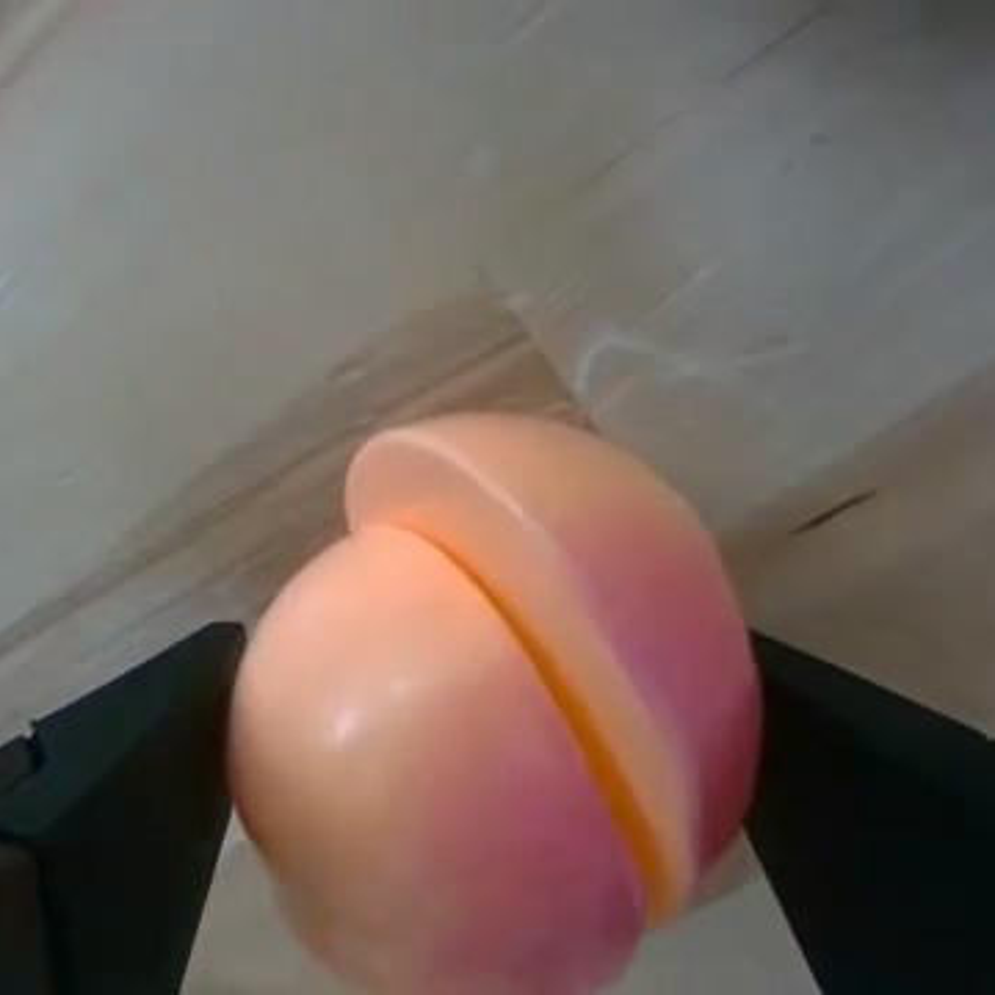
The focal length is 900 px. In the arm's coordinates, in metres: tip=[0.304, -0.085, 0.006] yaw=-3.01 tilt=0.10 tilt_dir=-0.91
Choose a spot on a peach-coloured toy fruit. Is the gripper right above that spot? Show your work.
Peach-coloured toy fruit: at (487, 695)
Where the gripper would land: (480, 662)
Offset right in the picture ≈ -0.001 m
Offset up in the picture ≈ 0.010 m, ignoring height (the point only appears below the landing spot because of the viewpoint)
Picture right, in the arm's axes = (cos(yaw), sin(yaw)) = (cos(-3.01), sin(-3.01)) = (-0.991, -0.131)
Picture up, in the arm's axes = (-sin(yaw), cos(yaw)) = (0.131, -0.991)
Move = offset right × picture right + offset up × picture up = -0.001 × (-0.991, -0.131) + 0.010 × (0.131, -0.991) = (0.002, -0.010) m
Goal = tip + move = (0.304, -0.085) + (0.002, -0.010) = (0.306, -0.095) m
Distance to move = √(0.002² + (-0.010)²) = 0.010 m
Lined up (within 0.02 m)? 0.010 < 0.02, so yes
